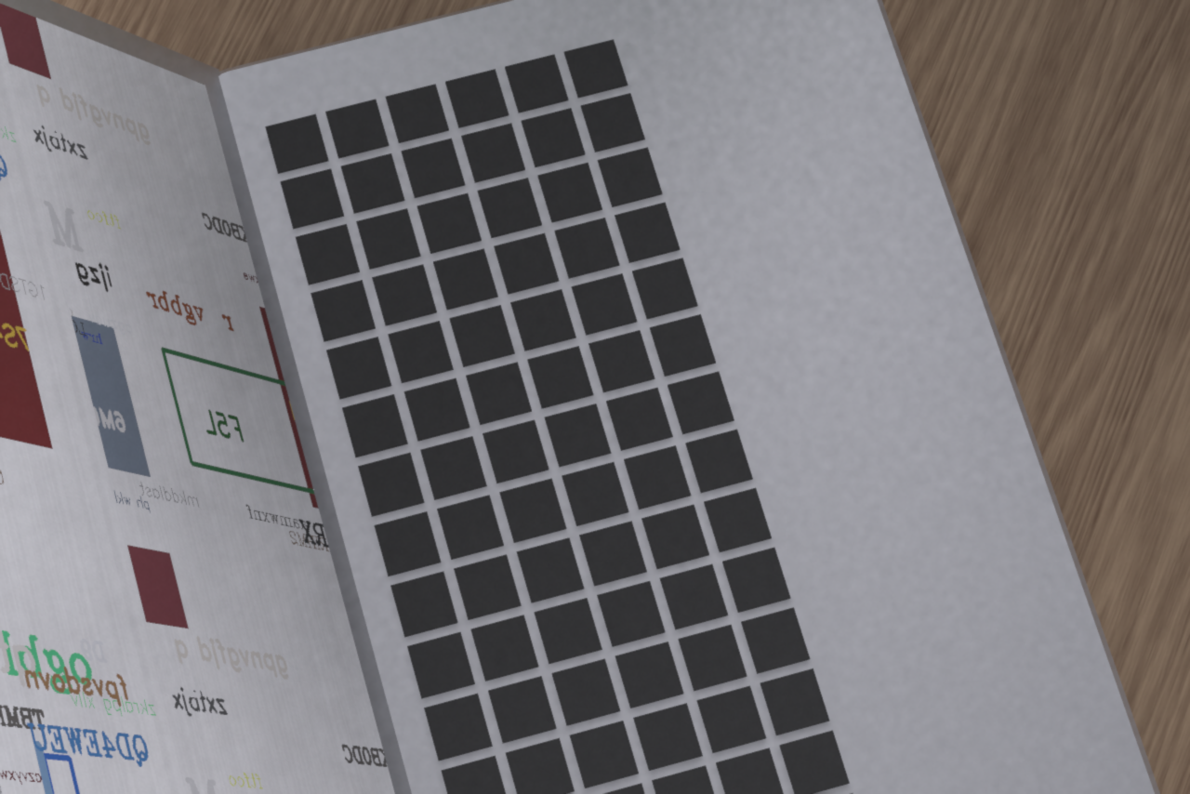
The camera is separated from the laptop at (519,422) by 0.947 metres.
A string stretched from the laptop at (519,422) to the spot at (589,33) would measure 0.130 metres.
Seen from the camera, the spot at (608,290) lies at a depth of 0.961 metres.
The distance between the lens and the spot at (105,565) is 0.825 metres.
